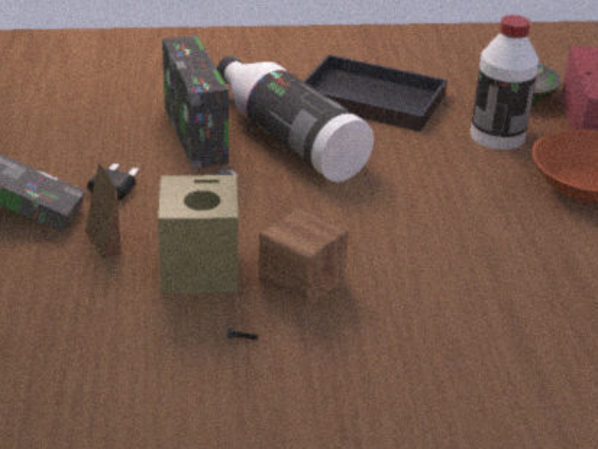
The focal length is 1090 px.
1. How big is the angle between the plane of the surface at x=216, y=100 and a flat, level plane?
Around 90 deg.
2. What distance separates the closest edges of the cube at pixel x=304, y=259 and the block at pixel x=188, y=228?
Around 19 mm.
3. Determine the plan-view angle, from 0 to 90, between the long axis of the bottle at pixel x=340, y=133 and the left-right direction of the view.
Around 54 deg.
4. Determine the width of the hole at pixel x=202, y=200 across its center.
Around 32 mm.
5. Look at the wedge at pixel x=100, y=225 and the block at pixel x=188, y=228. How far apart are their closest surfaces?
Around 39 mm.
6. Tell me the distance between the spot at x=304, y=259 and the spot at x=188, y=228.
Around 101 mm.
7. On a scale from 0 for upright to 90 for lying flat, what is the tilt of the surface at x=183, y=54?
Around 90 deg.
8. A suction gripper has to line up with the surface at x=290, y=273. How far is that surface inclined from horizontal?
Around 90 deg.
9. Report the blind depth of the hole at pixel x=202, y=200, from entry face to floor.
Around 17 mm.
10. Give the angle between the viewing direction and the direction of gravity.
Around 55 deg.
